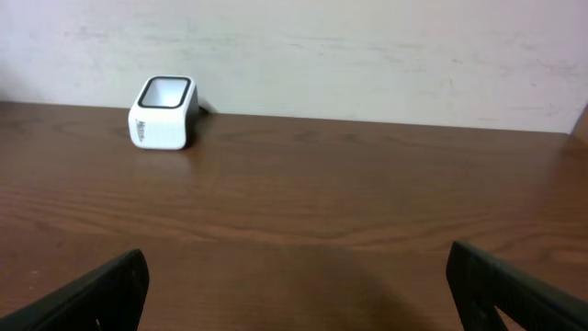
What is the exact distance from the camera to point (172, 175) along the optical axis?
418 millimetres

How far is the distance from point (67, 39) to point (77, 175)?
1.024ft

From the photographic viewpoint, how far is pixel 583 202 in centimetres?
40.6

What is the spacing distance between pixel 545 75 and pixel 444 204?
391 mm

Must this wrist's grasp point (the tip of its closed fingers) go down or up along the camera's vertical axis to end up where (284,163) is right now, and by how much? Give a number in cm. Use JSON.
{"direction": "up", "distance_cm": 3.6}

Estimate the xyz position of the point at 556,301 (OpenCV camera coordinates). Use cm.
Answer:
(5.4, 2.8, 6.0)

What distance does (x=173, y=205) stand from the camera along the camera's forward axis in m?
0.36

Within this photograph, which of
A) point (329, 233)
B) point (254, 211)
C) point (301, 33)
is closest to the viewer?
point (329, 233)

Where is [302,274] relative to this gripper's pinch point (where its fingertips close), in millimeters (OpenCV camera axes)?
(11, 71, 191)

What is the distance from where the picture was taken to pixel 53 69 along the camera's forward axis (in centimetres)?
58.3

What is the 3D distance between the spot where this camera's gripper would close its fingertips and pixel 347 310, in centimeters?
19.2

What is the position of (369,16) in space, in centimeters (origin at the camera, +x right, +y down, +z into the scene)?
(13.6, -25.7, 51.4)

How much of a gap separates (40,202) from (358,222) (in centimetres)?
38.3

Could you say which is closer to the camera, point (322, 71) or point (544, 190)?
point (544, 190)

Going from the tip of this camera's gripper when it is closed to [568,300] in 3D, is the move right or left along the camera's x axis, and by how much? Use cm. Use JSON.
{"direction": "right", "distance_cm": 5.7}

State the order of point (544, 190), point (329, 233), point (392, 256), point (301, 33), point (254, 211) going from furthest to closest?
point (301, 33) → point (544, 190) → point (254, 211) → point (329, 233) → point (392, 256)

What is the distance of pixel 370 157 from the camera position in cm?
48.6

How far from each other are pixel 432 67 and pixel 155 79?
1.635ft

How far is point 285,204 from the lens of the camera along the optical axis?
0.38 metres

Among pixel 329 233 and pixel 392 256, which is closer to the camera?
pixel 392 256

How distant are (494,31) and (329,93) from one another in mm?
306

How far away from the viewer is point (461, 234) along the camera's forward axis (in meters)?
0.34

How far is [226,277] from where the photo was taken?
27.9 cm

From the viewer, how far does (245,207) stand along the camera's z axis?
1.202 ft

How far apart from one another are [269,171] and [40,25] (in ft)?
1.68

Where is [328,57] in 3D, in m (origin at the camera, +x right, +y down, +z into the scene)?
(0.069, -0.198, 0.552)
